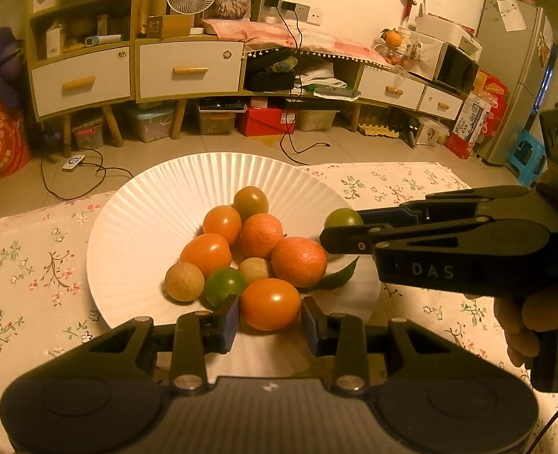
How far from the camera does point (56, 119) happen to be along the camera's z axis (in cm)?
70.8

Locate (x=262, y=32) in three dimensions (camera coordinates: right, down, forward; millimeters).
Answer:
(-53, -715, 826)

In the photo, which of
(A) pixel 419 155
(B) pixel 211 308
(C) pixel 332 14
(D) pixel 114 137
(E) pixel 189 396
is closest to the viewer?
(E) pixel 189 396

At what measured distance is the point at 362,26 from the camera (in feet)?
3.748

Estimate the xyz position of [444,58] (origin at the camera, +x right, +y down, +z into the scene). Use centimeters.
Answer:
(91.3, -93.0, 109.4)

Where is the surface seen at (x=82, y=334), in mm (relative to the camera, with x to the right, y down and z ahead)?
(-136, 73, 144)

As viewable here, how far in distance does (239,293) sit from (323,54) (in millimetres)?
1100

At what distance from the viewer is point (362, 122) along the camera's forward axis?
1.366 metres

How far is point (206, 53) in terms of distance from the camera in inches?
30.82

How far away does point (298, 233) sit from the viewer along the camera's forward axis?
0.237 meters

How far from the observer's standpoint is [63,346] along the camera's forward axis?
132 millimetres

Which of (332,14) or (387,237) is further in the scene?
(332,14)

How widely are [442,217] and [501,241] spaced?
85mm

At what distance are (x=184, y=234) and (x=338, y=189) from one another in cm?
19.2

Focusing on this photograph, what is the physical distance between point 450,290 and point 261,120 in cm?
108.1

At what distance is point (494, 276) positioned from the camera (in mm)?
81

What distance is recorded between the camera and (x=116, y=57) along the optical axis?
2.142ft

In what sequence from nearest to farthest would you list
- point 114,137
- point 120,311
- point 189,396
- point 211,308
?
point 189,396 → point 120,311 → point 211,308 → point 114,137

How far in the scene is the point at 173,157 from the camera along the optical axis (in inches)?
35.49

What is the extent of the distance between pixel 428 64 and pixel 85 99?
162.7 cm

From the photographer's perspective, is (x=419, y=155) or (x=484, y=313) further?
(x=419, y=155)

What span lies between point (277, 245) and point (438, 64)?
61.68 inches
